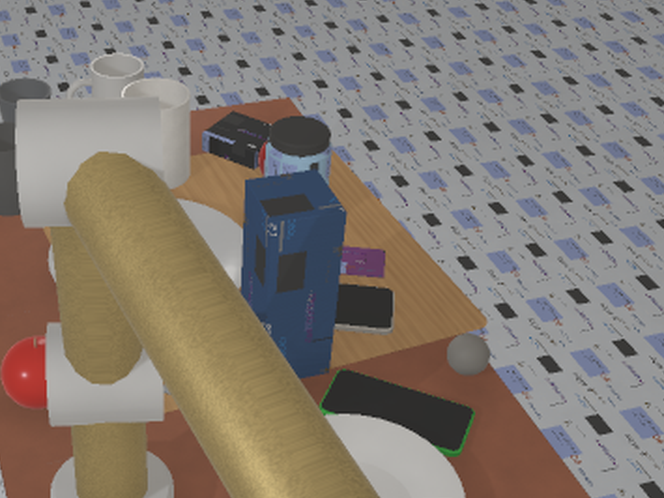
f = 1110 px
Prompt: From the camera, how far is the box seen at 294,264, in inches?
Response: roughly 40.6 in

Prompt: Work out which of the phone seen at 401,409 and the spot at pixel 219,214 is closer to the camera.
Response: the phone seen at 401,409

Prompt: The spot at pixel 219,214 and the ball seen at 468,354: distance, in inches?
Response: roughly 14.3 in

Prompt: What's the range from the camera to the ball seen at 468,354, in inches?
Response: roughly 44.2 in

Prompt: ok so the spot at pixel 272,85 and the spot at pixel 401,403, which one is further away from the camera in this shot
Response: the spot at pixel 272,85

